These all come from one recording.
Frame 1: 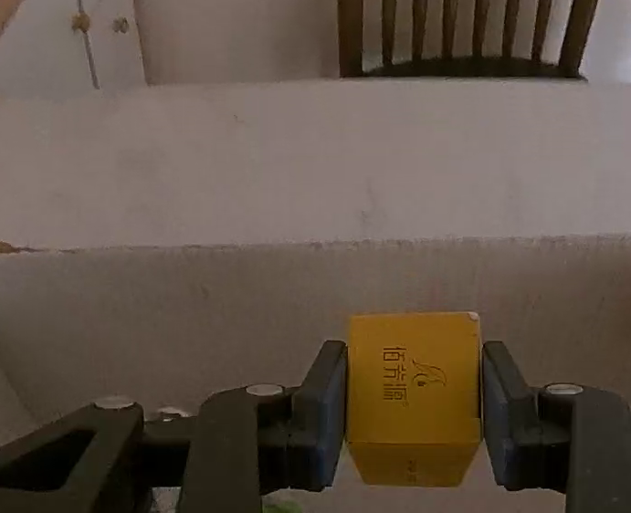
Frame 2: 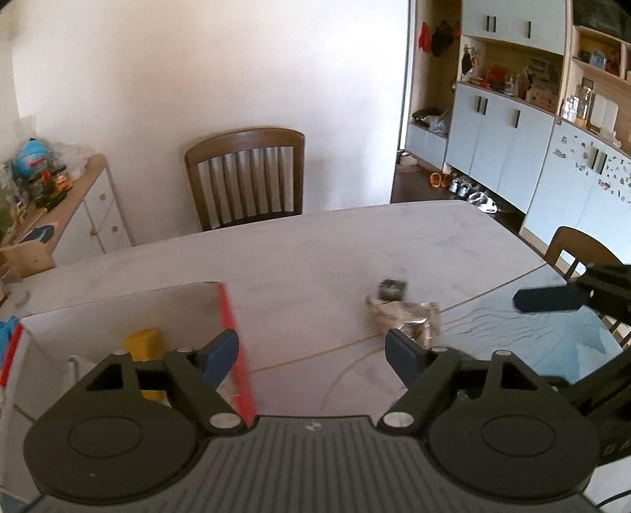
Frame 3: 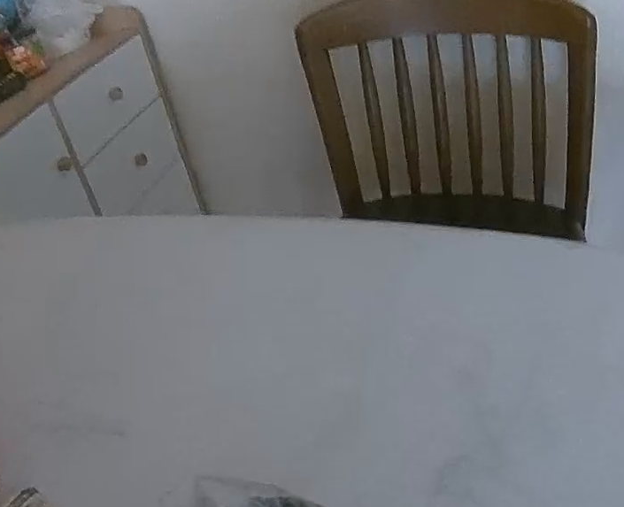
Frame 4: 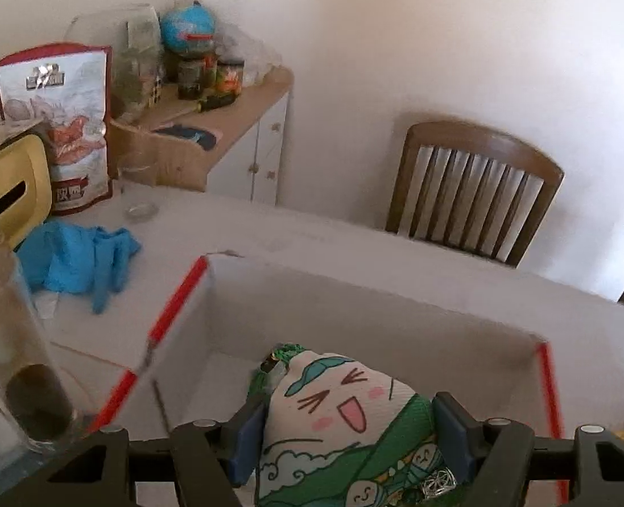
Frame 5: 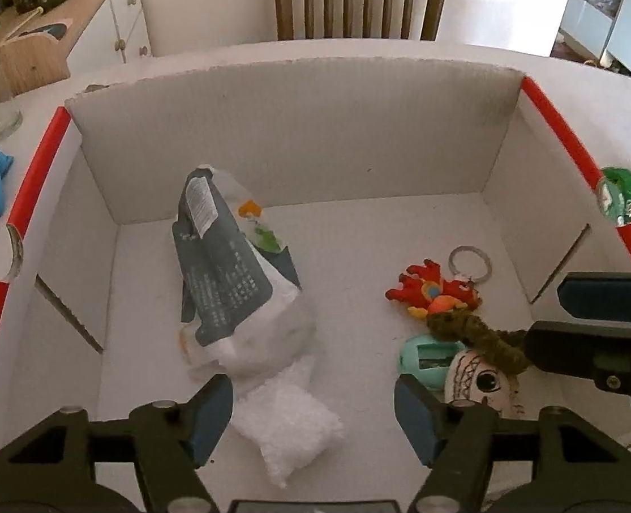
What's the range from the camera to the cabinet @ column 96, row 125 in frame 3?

About 101.2 centimeters.

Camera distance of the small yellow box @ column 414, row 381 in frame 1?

It's 12.7 centimeters away.

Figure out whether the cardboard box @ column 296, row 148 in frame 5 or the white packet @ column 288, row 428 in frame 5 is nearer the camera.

It looks like the white packet is nearer.

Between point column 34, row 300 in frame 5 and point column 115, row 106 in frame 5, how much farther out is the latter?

5.5 centimeters behind.

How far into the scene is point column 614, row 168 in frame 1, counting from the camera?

About 39.7 centimeters.

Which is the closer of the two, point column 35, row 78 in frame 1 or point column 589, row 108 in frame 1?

Point column 589, row 108 in frame 1, it seems.

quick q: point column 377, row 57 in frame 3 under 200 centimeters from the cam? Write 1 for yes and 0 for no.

1

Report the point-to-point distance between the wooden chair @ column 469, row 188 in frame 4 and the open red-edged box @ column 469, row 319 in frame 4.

It comes to 89.7 centimeters.

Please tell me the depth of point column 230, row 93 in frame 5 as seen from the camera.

The depth is 21.6 centimeters.

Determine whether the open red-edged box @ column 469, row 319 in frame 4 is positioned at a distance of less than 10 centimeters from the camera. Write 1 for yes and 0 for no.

0

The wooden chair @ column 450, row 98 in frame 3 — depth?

I'd say 101.3 centimeters.

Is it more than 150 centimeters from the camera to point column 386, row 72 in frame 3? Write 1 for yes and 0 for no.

0

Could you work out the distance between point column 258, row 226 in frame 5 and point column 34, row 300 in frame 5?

Around 12.7 centimeters, point to point.

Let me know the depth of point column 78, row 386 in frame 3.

Around 39.1 centimeters.

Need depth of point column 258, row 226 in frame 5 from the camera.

Somewhere near 23.6 centimeters.

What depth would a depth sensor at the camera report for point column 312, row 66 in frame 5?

It's about 21.2 centimeters away.

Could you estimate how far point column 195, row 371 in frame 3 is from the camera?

I'd estimate 38.0 centimeters.

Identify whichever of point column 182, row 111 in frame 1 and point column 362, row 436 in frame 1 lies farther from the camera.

Point column 182, row 111 in frame 1, it's more distant.

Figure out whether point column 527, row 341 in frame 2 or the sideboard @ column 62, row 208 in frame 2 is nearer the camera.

point column 527, row 341 in frame 2

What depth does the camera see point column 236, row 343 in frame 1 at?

Roughly 24.0 centimeters from the viewpoint.

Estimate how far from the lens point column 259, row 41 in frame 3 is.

Estimated at 110.7 centimeters.

